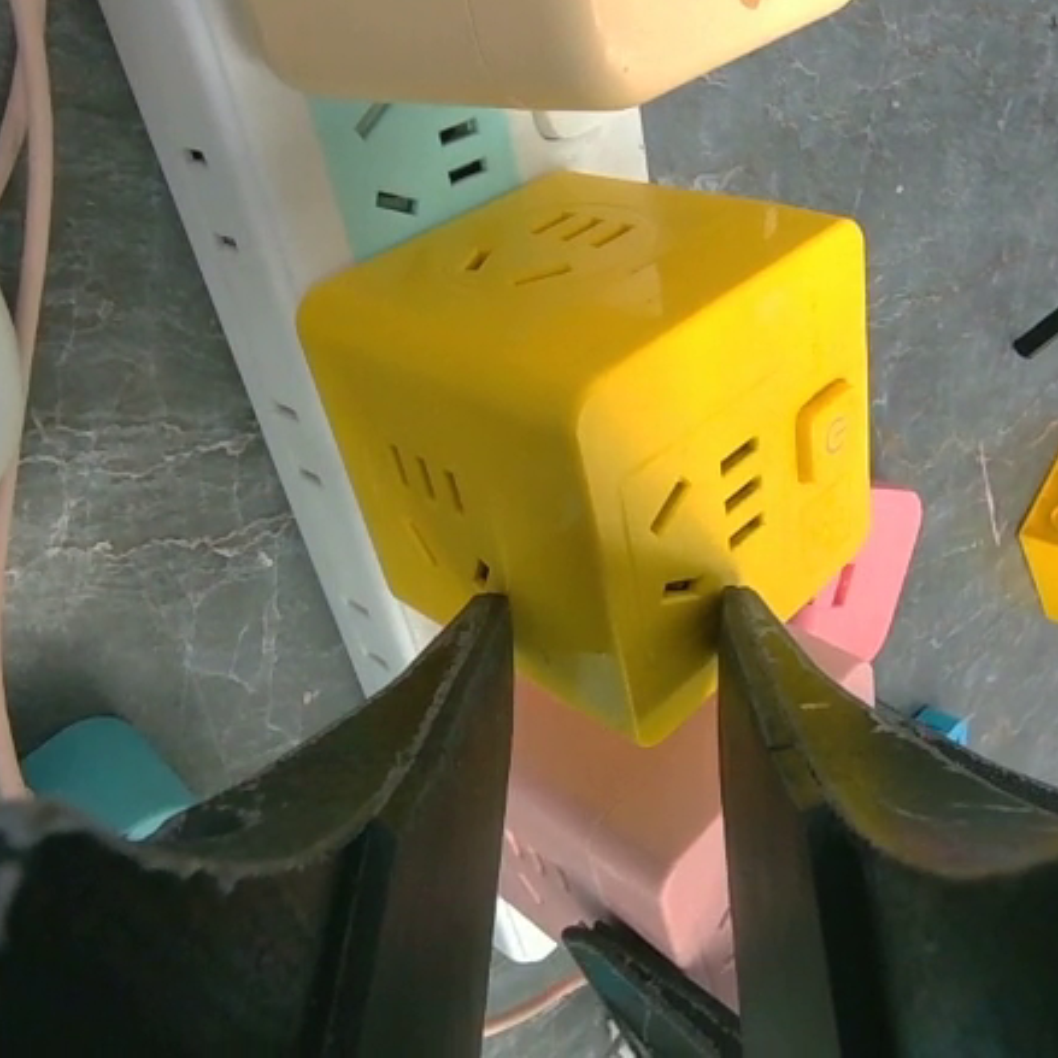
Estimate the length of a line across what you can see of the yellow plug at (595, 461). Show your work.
True span ~ 8.0 cm
Edge pixels: (375, 539), (865, 366)
Span in the image = sqrt((865 - 375)**2 + (539 - 366)**2) = 520 px
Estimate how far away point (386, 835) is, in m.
0.069
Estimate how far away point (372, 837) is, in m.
0.068
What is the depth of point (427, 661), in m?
0.113
